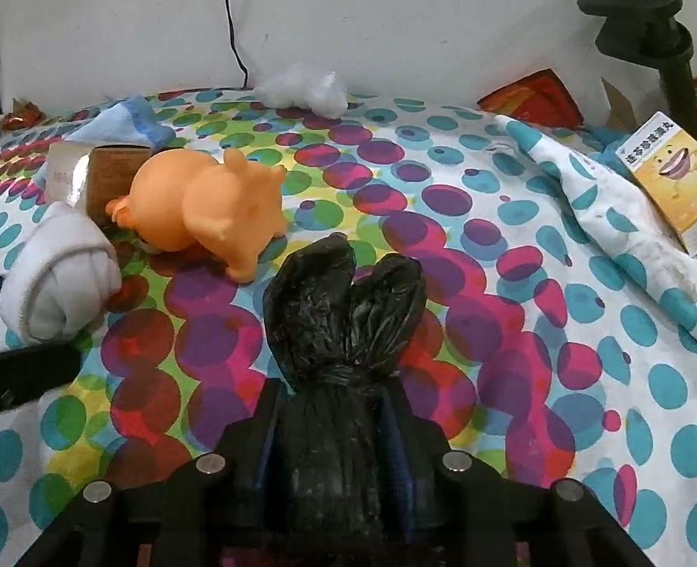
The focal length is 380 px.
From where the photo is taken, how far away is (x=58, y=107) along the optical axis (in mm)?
323

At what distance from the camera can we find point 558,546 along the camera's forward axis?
0.053 meters

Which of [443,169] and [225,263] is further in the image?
[443,169]

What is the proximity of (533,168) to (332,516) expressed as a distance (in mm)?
237

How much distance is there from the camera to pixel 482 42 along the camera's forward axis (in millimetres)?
249

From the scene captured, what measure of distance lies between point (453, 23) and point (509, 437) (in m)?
0.287

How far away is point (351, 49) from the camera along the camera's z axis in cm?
27.3

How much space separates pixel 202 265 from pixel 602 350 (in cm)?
18.6

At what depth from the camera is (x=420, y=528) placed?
64 mm

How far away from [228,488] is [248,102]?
297mm

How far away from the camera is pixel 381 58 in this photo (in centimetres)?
27.5

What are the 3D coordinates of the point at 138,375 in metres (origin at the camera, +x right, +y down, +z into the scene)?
(-0.081, 0.035, 0.130)

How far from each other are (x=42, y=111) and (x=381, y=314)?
49.4cm

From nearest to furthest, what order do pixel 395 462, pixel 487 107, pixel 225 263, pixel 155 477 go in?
pixel 395 462 → pixel 155 477 → pixel 225 263 → pixel 487 107

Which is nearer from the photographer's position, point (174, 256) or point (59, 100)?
point (174, 256)

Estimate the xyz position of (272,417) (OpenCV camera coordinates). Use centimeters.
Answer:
(-2.0, 3.5, 9.4)

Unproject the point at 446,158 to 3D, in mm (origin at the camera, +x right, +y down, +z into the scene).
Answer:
(64, -80, 232)

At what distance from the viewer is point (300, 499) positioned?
7.8 centimetres

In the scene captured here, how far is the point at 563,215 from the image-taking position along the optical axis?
7.54 inches

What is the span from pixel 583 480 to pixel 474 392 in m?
0.055

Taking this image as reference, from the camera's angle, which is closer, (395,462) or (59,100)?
(395,462)

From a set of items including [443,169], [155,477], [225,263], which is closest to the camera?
[155,477]

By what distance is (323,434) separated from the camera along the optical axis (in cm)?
9.2
